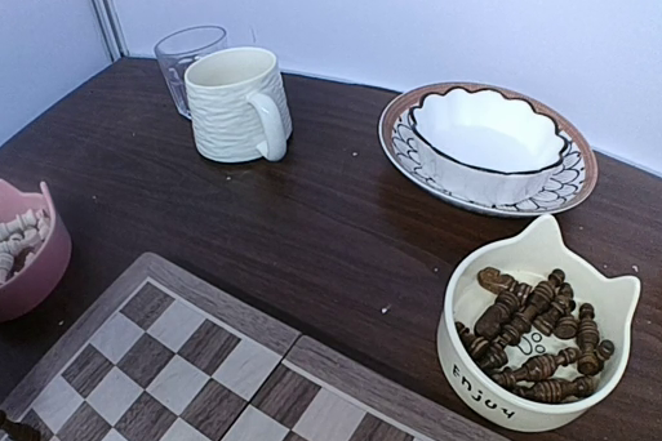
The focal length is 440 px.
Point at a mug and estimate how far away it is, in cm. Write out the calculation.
Pixel: (240, 117)
Opposite edges: (191, 115), (284, 99)
Apparent span = sqrt((284 - 191)**2 + (115 - 99)**2) = 94 px
Actual span ~ 8.9 cm
Distance from the camera = focal length * actual span / apparent span = 440 * 8.9 / 94 = 41.7 cm
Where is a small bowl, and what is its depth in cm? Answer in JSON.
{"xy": [533, 253], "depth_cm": 27.9}
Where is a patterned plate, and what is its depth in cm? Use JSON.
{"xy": [567, 188], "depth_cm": 33.5}
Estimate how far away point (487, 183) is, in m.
0.312
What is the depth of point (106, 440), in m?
0.225
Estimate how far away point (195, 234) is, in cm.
36.3
